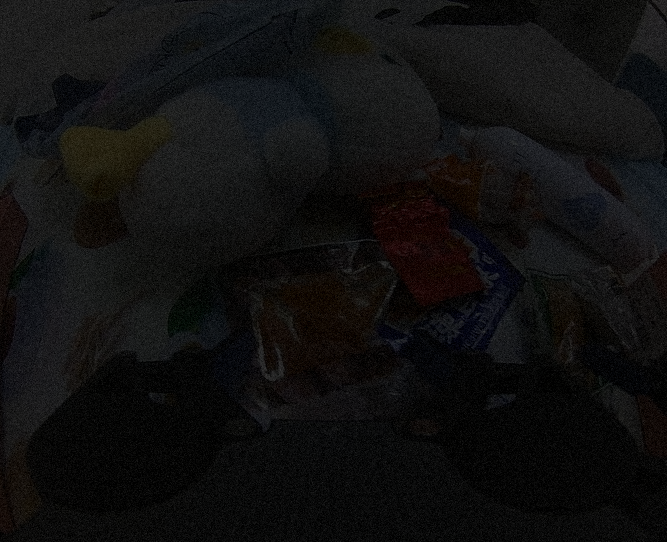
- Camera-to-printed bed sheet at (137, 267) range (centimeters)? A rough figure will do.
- That's 17 cm.
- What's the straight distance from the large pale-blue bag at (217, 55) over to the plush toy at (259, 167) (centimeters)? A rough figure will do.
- Estimated: 7 cm.
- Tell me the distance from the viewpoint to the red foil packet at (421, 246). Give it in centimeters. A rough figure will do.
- Looks like 18 cm.
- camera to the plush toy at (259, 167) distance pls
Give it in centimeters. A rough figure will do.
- 12 cm or so.
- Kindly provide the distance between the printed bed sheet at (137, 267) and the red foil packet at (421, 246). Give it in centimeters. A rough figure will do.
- 17 cm
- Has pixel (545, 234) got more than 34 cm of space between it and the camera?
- no
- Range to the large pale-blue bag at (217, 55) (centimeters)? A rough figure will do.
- Depth: 12 cm.
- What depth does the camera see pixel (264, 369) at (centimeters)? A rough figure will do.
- The camera is 15 cm from pixel (264, 369).
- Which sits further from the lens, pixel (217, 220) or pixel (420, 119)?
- That's pixel (420, 119).
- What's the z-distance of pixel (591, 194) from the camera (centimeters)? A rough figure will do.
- Estimated at 20 cm.
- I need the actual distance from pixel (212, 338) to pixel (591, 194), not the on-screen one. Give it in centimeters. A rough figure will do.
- Roughly 31 cm.
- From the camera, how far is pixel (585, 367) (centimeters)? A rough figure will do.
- Its depth is about 13 cm.
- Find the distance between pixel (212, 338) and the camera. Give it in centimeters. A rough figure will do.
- Pixel (212, 338) sits about 15 cm away.
